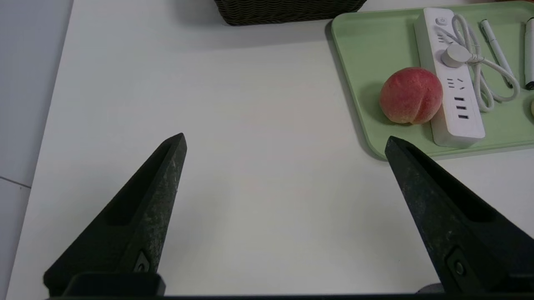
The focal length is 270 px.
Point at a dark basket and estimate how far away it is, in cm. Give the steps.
Location: (293, 13)
Opposite edges: (220, 12), (344, 12)
Apparent size = 344 − 220 = 124 px
Real size ≈ 20.3 cm
Depth = focal length × real size ÷ apparent size = 270 × 20.3 ÷ 124 = 44.2 cm
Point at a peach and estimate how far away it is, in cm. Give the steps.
Location: (412, 88)
Opposite edges: (409, 122), (412, 67)
Apparent size = √((412 − 409)² + (122 − 67)²) = 55 px
Real size ≈ 6.6 cm
Depth = focal length × real size ÷ apparent size = 270 × 6.6 ÷ 55 = 32.4 cm
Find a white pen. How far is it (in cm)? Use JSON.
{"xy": [486, 30], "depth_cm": 43.4}
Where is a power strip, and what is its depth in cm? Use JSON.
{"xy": [459, 131], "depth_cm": 32.6}
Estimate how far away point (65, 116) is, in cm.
36.1
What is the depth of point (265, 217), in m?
0.312
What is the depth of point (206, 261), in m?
0.292
